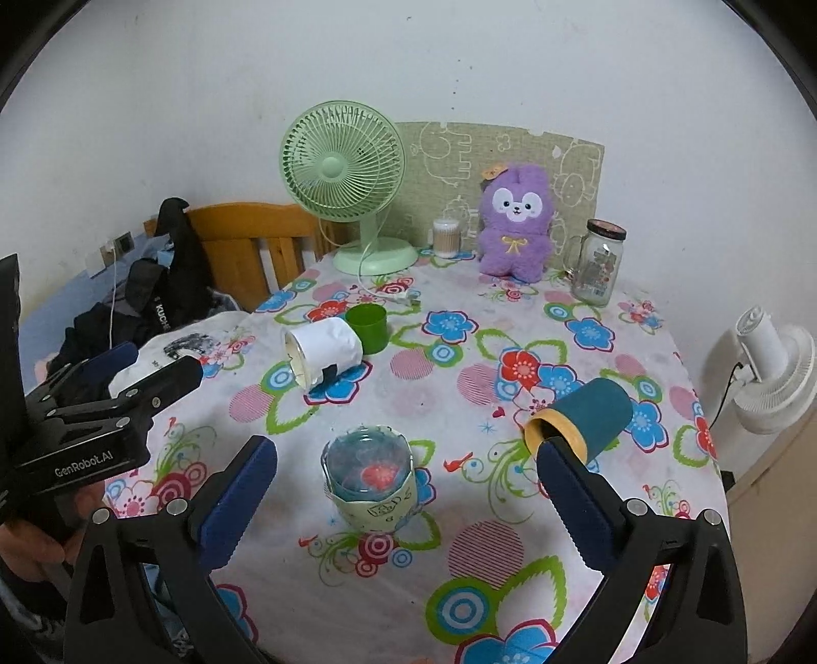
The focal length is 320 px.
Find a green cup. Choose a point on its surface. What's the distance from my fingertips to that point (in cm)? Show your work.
Where the fingertips would meet: pixel (408, 435), depth ≈ 12.9 cm
Green cup: pixel (368, 327), depth ≈ 37.1 cm
Forward = object depth − fingertip depth = 37.1 − 12.9 = 24.2 cm
Right of the fingertips ≈ -4.5 cm
Down from the fingertips ≈ -6.2 cm
Straight-line distance = √(forward² + right² + down²) = √(24.2² + (-4.5)² + (-6.2)²) = 25.4 cm
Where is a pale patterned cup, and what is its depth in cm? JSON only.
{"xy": [368, 480], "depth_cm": 18.8}
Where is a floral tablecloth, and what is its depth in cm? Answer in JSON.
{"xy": [459, 588], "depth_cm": 17.9}
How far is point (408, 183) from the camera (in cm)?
60.9
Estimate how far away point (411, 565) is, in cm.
19.6
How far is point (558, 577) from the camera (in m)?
0.173
